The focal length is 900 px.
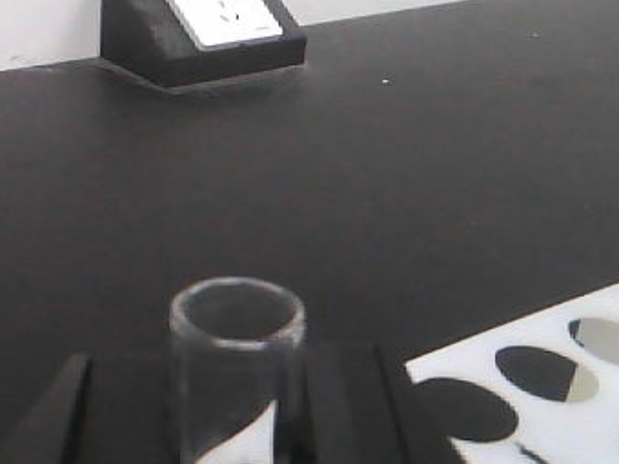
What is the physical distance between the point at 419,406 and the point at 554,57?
788mm

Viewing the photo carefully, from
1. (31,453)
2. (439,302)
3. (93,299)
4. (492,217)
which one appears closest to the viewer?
(31,453)

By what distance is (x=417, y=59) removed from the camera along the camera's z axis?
2.622 ft

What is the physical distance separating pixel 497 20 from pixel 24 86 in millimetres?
521

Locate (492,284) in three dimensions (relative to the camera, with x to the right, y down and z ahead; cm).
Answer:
(9.0, 2.6, 45.9)

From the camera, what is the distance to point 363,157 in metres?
0.588

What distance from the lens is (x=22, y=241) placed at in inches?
17.36

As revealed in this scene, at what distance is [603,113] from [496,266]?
0.962ft

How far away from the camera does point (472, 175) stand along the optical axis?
1.899 feet

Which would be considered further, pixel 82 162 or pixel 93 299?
pixel 82 162

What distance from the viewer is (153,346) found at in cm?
37.8

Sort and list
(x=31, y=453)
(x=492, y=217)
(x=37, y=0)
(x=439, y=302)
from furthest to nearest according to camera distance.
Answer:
(x=37, y=0), (x=492, y=217), (x=439, y=302), (x=31, y=453)

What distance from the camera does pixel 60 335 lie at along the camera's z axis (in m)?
0.377

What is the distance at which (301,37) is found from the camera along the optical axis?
2.425 feet

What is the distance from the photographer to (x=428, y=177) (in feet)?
1.865

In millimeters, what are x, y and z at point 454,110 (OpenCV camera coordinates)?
(109, -92, 688)

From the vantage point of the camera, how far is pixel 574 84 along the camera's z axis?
0.771m

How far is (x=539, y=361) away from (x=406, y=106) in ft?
1.527

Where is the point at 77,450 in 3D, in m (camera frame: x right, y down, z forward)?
(-0.025, 0.023, 0.095)

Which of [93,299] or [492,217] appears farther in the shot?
[492,217]

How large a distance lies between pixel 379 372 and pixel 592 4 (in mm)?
1046

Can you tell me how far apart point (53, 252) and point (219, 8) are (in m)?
0.335

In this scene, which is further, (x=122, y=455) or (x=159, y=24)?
(x=159, y=24)
